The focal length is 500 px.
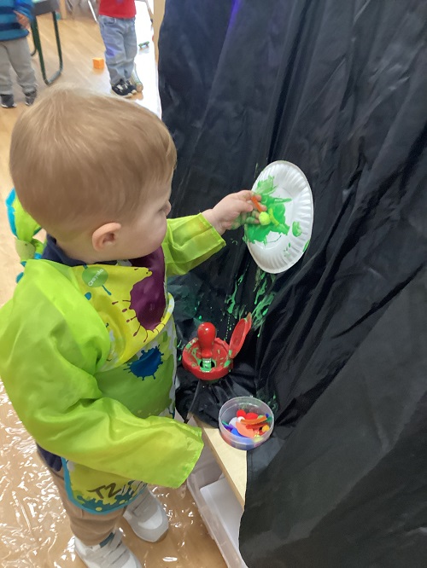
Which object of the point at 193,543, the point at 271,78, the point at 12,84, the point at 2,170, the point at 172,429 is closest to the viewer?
the point at 172,429

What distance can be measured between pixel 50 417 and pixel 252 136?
1.84 feet

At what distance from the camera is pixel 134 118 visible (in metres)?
0.55

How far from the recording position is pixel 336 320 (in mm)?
659

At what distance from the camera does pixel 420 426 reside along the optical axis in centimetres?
48

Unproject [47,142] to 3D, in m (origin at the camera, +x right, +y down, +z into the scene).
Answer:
(-0.17, -0.15, 0.52)

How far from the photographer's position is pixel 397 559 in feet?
1.78

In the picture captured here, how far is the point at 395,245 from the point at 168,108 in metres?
0.64

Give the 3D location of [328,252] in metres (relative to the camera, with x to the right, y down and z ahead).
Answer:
(0.16, -0.04, 0.67)

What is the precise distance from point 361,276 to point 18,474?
872 mm

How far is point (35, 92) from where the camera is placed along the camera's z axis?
2.61m

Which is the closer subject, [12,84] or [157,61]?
[157,61]

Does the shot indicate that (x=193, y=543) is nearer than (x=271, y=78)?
No

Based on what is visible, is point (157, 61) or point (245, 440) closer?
point (245, 440)

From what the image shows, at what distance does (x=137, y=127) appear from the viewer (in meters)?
0.55

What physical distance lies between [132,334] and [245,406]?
0.29 m

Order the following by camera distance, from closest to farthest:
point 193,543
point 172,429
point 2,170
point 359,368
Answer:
point 359,368
point 172,429
point 193,543
point 2,170

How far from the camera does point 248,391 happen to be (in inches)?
35.0

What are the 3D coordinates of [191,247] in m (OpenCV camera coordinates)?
(-0.04, -0.06, 0.81)

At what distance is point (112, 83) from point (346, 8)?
2.31 meters

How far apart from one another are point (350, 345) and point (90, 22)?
12.5 feet

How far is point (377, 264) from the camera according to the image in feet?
1.96

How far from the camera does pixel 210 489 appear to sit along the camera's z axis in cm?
96
